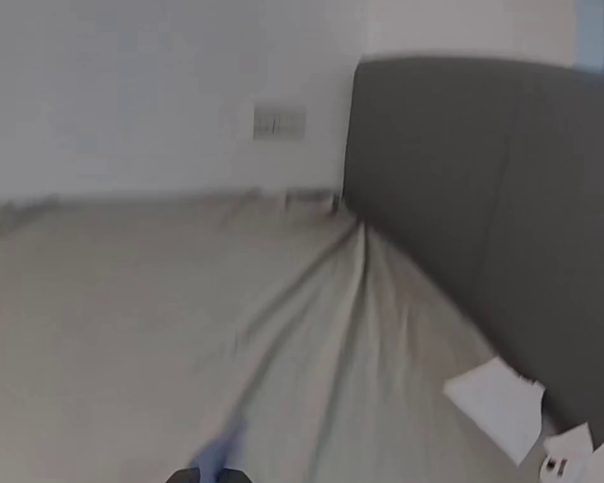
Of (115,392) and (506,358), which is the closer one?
(115,392)

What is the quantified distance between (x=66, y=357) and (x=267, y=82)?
1042mm

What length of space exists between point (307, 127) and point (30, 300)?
1.023 m

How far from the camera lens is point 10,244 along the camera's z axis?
762mm

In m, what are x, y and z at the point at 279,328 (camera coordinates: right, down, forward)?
(-0.035, 0.143, 0.587)

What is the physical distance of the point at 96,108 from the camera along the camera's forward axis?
3.363 feet

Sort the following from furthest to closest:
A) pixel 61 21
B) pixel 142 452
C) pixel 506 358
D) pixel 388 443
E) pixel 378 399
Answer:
pixel 61 21
pixel 506 358
pixel 378 399
pixel 388 443
pixel 142 452

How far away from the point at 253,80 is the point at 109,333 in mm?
952

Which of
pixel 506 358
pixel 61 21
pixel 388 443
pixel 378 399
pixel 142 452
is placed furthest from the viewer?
pixel 61 21

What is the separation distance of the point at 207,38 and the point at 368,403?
1131 mm

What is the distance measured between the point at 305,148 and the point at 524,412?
3.475 feet

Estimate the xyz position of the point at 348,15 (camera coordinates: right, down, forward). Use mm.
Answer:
(201, -796, 1137)

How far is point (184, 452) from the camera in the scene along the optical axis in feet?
1.129

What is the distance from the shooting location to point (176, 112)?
3.658 ft

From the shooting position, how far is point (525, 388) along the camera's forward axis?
500 mm

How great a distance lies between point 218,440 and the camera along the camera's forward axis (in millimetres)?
369

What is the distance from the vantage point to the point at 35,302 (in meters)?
0.553

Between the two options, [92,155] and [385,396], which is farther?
[92,155]

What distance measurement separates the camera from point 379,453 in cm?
38.8

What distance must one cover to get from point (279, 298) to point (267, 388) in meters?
0.231

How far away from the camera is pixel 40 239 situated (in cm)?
81.1

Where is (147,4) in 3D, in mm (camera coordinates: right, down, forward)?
(-432, -794, 949)

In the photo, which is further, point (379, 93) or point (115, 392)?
point (379, 93)
